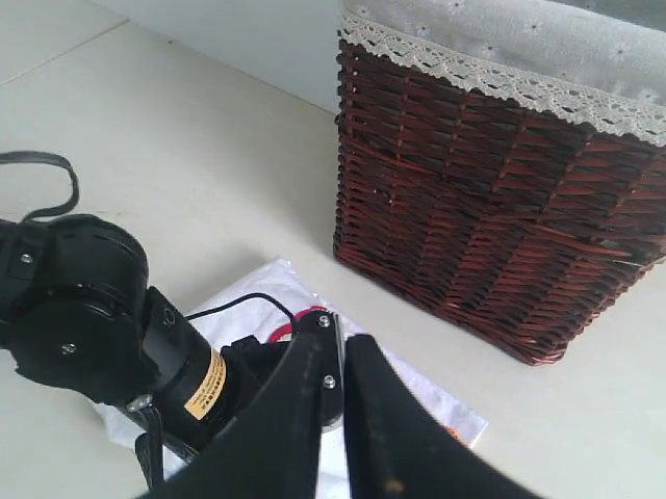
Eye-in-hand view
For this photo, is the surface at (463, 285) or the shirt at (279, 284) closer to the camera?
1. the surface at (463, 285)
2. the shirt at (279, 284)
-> 1
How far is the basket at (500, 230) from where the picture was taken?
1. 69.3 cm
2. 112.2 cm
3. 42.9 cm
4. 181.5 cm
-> 3
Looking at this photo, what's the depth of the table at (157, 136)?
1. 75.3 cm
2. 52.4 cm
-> 1
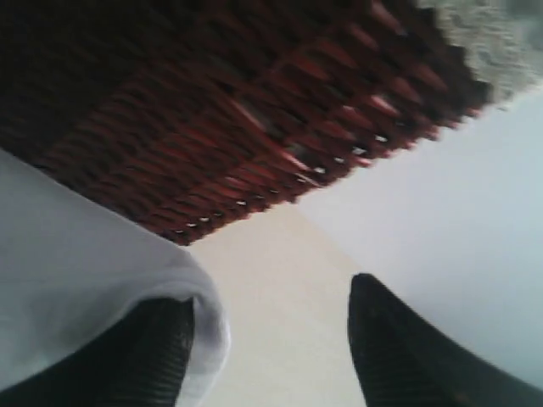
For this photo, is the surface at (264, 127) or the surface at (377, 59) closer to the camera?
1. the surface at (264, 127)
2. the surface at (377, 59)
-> 2
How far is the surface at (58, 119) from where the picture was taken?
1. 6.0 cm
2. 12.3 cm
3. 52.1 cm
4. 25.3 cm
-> 4
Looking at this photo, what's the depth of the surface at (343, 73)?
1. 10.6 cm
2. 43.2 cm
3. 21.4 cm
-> 3
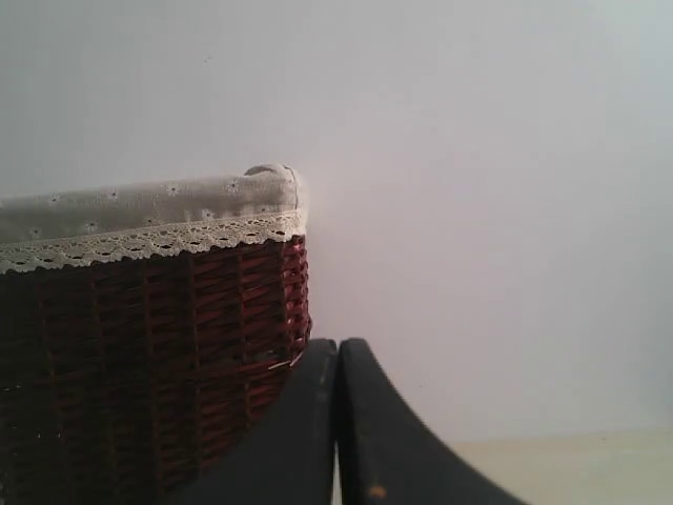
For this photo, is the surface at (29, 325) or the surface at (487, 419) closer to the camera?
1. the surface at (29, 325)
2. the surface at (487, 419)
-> 1
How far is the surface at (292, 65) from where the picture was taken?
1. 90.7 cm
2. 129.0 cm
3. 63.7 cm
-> 3
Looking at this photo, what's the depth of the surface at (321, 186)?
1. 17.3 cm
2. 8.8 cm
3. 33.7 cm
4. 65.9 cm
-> 4
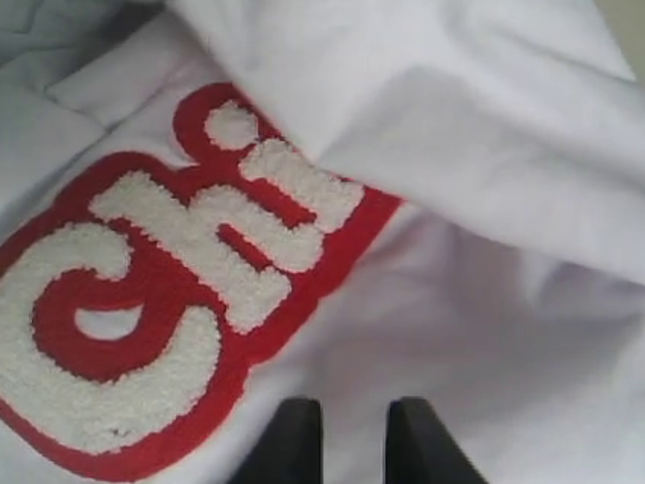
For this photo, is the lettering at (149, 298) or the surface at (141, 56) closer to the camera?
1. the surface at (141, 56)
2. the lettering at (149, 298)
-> 2
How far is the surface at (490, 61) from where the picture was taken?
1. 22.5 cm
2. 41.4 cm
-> 1
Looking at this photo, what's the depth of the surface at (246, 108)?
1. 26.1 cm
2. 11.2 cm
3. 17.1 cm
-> 1
